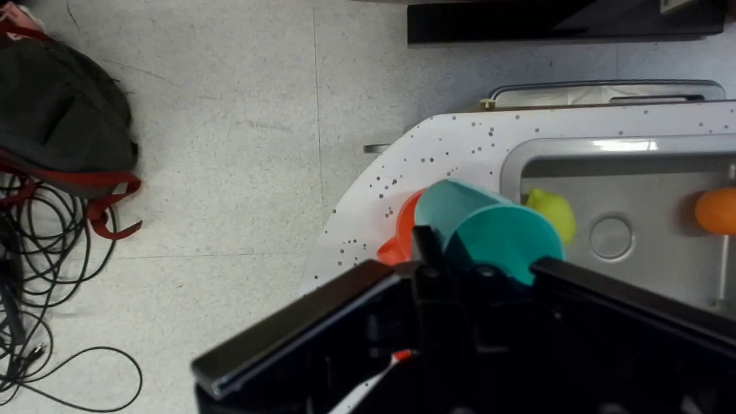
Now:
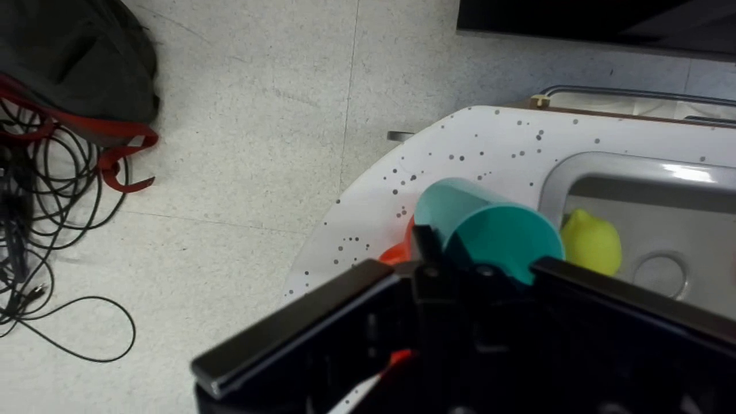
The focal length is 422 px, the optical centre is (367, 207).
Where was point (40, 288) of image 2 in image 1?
[39, 348]
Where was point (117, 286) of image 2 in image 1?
[117, 333]
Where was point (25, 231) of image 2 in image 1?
[17, 293]
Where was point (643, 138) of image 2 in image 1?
[572, 123]
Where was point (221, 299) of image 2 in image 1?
[223, 328]
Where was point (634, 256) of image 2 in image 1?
[586, 221]
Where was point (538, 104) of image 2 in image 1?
[486, 107]
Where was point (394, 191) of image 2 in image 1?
[380, 195]
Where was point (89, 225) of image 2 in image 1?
[82, 277]
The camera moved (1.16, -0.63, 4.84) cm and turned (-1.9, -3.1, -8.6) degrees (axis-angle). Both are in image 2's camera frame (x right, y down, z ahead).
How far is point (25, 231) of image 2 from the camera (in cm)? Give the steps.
Same point in image 1: (17, 293)
Lens distortion: small
With the camera's turn undone = (17, 293) rotated by (1.9, 3.1, 8.6) degrees = (48, 226)
Parallax in x = 48 - 25 = 23 px
Pixels from centre = 48 - 367 = -319 px
Depth = (focal length × move right - pixels from centre × move ahead) / parallax = (422 × 1.16 - (-319) × 4.84) / 23 = (489.52 - (-1543.96)) / 23 = 2033.48 / 23 = 88.4 cm
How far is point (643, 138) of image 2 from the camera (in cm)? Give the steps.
Same point in image 1: (572, 123)
Lens distortion: small
With the camera's turn undone = (572, 123) rotated by (1.9, 3.1, 8.6) degrees = (614, 140)
Parallax in x = 614 - 643 = -29 px
Pixels from centre = 614 - 367 = 247 px
Depth = (focal length × move right - pixels from centre × move ahead) / parallax = (422 × 1.16 - 247 × 4.84) / (-29) = (489.52 - 1195.48) / (-29) = -705.96 / (-29) = 24.3 cm
